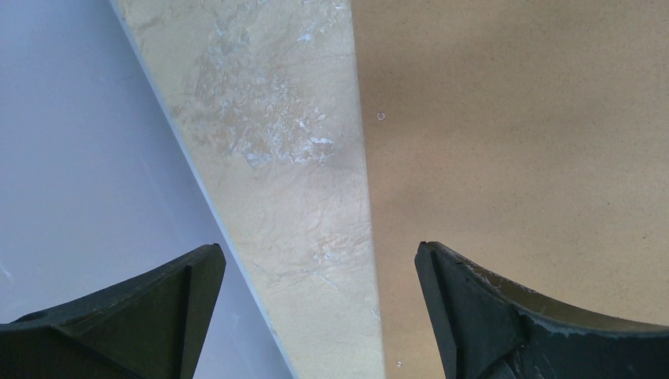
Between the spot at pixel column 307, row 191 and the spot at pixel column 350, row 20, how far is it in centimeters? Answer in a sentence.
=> I get 11.8 cm.
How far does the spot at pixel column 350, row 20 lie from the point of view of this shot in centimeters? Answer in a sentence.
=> The depth is 20.1 cm.
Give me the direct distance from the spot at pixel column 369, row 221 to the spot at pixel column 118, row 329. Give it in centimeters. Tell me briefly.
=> About 18.2 cm.
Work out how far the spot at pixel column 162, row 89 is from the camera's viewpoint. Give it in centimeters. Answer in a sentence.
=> The spot at pixel column 162, row 89 sits about 26.0 cm away.
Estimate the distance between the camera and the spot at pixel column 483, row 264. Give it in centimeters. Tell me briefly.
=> Looks like 22.9 cm.
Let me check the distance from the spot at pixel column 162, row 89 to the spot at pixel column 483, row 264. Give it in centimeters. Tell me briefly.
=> Somewhere around 27.0 cm.
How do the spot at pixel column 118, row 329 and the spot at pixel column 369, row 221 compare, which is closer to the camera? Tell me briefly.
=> Should be the spot at pixel column 118, row 329.
